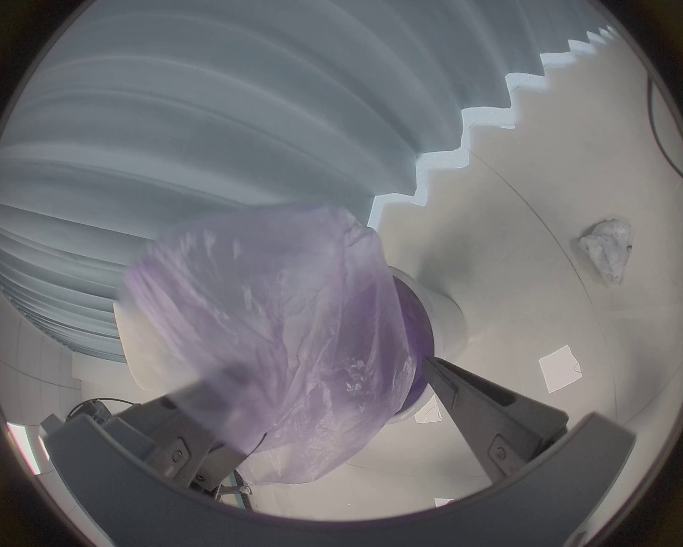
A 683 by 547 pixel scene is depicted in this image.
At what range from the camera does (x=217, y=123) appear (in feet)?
0.885

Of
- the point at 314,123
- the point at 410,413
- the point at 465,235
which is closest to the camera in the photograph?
the point at 410,413

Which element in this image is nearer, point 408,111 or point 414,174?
point 408,111

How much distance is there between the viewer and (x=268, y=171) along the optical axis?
373mm

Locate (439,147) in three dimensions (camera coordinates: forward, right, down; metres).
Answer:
(0.403, 0.269, -0.345)

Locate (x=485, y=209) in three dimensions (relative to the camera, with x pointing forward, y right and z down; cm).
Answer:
(33.1, 32.2, -14.4)

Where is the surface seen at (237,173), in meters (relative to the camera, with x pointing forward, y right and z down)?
(0.336, -0.224, -0.217)

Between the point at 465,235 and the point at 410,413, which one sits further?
the point at 465,235

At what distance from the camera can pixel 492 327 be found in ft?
0.975

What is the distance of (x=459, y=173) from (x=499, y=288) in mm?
294

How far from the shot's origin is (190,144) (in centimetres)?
25.4

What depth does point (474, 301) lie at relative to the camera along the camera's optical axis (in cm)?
33.5

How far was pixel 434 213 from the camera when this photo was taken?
1.409ft

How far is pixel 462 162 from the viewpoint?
37.2 cm

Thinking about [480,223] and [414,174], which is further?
[414,174]

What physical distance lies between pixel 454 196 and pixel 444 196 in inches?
1.03

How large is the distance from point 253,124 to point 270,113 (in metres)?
0.069

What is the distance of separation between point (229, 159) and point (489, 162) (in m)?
0.589

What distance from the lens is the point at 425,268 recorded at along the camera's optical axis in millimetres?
436

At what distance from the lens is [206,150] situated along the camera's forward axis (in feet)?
0.916

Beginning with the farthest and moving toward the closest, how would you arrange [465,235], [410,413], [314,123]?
[465,235] → [314,123] → [410,413]

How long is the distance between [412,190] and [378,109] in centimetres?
22.7
